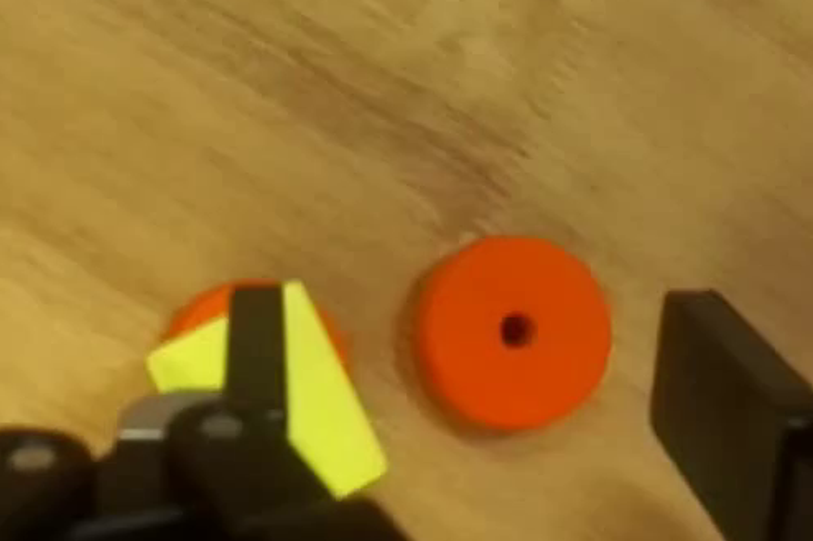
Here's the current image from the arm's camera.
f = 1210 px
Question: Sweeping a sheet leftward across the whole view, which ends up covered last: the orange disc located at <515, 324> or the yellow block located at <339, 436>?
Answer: the yellow block

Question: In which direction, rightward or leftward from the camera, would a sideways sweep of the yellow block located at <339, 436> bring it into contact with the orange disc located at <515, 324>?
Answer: rightward

